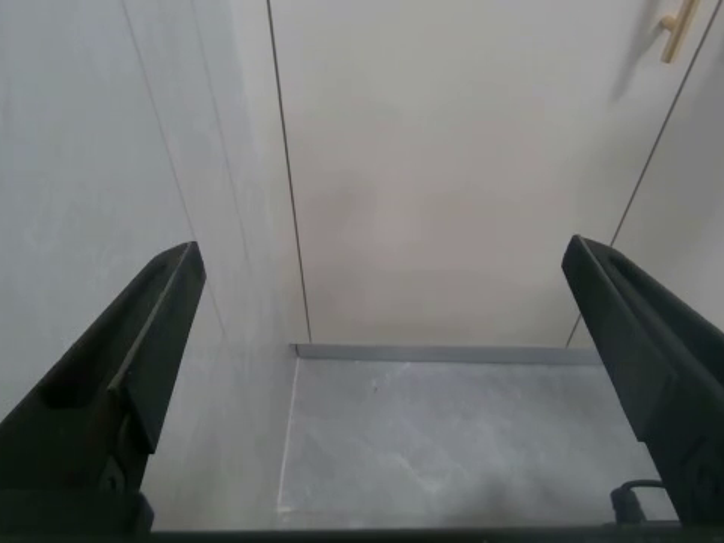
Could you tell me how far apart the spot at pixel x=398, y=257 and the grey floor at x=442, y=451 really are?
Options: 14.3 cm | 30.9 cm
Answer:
30.9 cm
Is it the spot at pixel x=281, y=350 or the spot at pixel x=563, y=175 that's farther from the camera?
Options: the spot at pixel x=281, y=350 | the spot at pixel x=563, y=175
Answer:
the spot at pixel x=281, y=350
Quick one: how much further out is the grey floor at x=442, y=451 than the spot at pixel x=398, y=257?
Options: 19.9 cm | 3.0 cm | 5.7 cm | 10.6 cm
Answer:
10.6 cm
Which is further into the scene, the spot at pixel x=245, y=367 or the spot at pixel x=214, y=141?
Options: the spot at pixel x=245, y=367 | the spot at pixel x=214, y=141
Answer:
the spot at pixel x=245, y=367
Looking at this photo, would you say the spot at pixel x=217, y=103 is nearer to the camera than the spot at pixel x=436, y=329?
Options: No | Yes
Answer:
Yes
